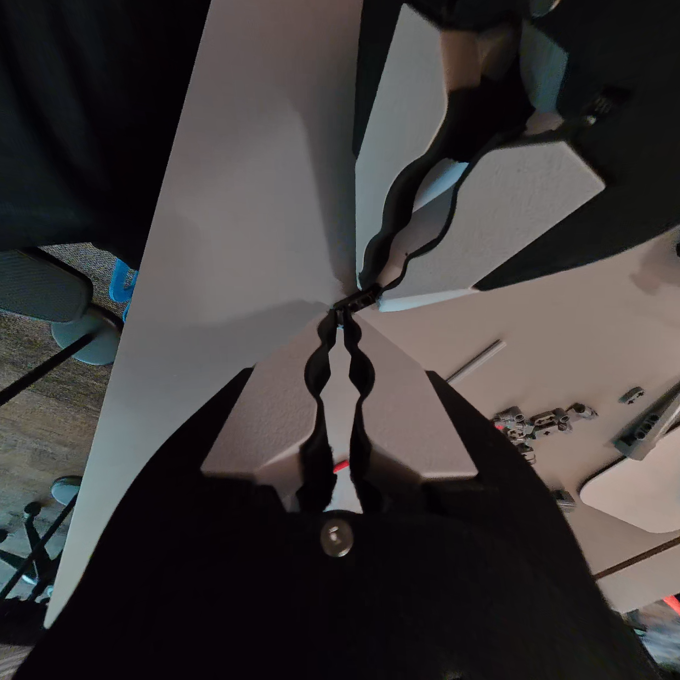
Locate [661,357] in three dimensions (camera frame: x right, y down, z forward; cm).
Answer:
(21.7, 1.2, 19.2)

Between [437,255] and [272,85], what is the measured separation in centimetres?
9.7

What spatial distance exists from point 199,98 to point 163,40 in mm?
31

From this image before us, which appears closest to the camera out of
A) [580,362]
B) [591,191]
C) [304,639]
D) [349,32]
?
[304,639]

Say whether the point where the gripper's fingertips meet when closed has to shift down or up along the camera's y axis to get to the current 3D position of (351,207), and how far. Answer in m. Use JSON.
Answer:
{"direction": "up", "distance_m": 0.050}

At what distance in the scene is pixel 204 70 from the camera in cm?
11.2

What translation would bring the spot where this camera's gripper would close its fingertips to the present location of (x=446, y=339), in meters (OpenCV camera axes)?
(0.066, 0.015, 0.027)

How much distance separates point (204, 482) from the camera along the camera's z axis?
61 millimetres

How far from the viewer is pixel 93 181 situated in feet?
0.489

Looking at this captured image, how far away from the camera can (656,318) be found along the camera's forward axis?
0.177m

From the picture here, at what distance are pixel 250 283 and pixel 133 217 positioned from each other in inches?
3.76

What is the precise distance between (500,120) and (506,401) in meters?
0.179

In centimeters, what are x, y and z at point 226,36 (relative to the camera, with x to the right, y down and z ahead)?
(-4.3, -11.4, 10.7)

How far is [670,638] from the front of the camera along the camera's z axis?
3109 mm

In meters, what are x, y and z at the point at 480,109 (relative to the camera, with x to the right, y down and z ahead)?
(0.041, -0.067, 0.083)

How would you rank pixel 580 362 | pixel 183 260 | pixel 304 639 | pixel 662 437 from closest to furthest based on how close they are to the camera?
1. pixel 304 639
2. pixel 183 260
3. pixel 580 362
4. pixel 662 437

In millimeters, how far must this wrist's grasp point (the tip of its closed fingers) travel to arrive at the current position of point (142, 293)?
109

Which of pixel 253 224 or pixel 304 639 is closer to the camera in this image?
pixel 304 639

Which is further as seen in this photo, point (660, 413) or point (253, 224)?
point (660, 413)

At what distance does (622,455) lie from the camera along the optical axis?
0.246 m

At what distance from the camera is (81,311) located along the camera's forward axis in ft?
1.030

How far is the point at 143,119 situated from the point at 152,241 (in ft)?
0.183

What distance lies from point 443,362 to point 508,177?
0.133 metres

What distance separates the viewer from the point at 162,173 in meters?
0.157

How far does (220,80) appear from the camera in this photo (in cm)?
11.4

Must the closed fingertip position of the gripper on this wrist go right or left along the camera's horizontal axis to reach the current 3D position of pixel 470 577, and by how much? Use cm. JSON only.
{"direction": "right", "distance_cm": 2.0}

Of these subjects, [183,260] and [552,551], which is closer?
[552,551]
